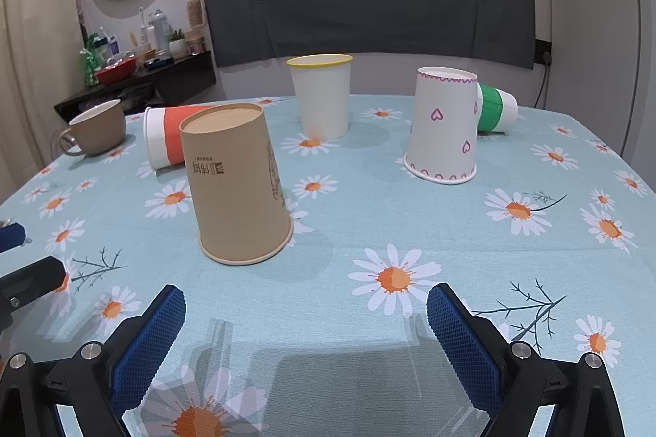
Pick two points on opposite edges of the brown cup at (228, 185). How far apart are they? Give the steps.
Real size: about 5.4 cm
Edges: (191, 192), (279, 177)
Apparent size = sqrt((279 - 191)^2 + (192 - 177)^2) = 89 px
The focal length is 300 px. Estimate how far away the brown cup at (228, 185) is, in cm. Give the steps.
Depth = focal length * real size / apparent size = 300 * 5.4 / 89 = 18.2 cm
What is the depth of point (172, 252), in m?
0.206
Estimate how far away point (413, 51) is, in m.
0.838
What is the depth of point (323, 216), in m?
0.224
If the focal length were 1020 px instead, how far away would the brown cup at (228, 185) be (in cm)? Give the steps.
Depth = focal length * real size / apparent size = 1020 * 5.4 / 89 = 61.9 cm
